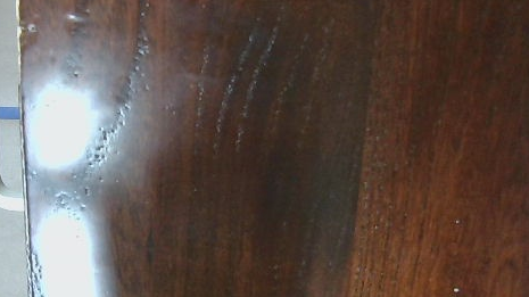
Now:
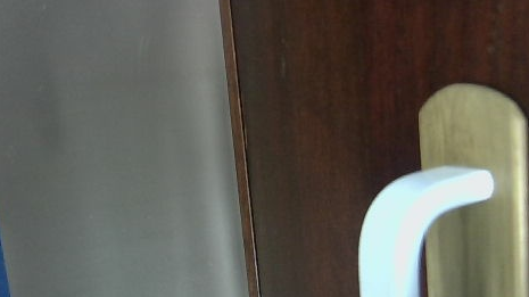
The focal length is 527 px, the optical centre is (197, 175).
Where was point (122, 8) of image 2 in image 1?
out of view
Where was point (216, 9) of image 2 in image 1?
out of view
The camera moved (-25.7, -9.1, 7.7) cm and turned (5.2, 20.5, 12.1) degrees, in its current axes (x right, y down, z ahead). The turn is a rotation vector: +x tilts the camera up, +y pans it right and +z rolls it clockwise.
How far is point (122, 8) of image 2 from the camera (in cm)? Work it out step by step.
In image 1: out of view, so can't triangulate
Depth by eye ≈ 25.2 cm
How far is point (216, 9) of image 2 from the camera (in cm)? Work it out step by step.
In image 1: out of view, so can't triangulate
Depth by eye ≈ 27.0 cm
